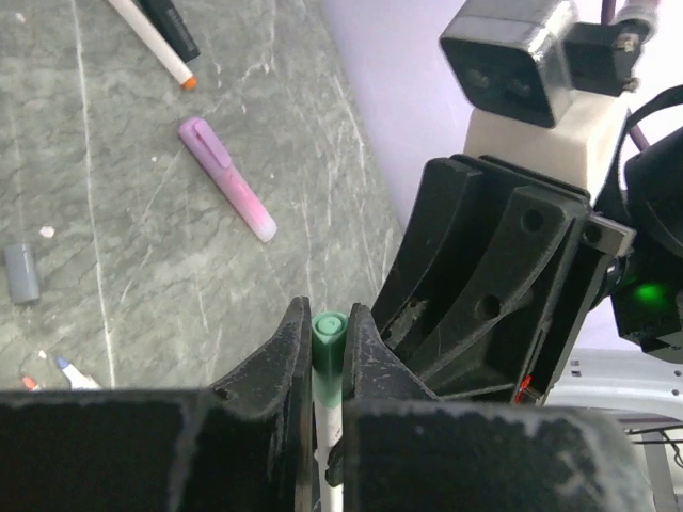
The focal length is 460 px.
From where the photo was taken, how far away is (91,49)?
31.4 cm

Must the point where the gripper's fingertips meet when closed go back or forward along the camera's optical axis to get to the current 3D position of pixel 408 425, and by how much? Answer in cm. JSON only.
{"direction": "back", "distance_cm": 11.6}

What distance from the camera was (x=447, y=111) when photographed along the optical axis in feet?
2.192

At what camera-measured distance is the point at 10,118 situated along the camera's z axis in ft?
0.856

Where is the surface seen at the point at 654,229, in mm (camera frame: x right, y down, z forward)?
(139, -12, 199)

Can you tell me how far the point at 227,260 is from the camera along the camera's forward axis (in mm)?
379

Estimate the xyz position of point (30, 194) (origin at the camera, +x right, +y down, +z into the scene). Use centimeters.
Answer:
(-17.4, -3.4, 26.1)

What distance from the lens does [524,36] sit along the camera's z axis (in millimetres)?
135

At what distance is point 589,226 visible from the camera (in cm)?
15.6

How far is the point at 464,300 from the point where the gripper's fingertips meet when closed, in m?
0.045

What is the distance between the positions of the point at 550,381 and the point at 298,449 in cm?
14.6

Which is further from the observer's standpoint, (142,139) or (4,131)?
(142,139)

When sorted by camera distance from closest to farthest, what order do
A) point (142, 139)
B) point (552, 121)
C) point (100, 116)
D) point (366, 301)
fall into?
point (552, 121), point (100, 116), point (142, 139), point (366, 301)

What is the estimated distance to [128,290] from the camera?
0.986ft

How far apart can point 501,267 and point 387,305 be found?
4.6 cm

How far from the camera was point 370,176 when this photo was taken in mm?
646

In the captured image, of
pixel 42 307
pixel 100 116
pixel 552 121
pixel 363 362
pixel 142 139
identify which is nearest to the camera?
pixel 363 362

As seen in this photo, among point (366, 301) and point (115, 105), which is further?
point (366, 301)

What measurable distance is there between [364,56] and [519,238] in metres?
0.619

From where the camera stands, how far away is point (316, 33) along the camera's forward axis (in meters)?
0.600

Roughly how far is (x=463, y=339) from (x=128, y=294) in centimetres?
23.0

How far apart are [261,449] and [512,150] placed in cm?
15.1

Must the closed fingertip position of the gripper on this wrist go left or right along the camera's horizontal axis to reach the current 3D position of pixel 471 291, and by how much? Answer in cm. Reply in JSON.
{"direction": "right", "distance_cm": 4.6}

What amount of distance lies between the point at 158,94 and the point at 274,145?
136mm

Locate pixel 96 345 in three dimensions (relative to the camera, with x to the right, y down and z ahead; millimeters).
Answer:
(-145, 53, 276)

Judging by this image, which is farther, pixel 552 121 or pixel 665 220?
pixel 665 220

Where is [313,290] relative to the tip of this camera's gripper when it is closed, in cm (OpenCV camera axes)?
(-2.7, 1.7, 32.1)
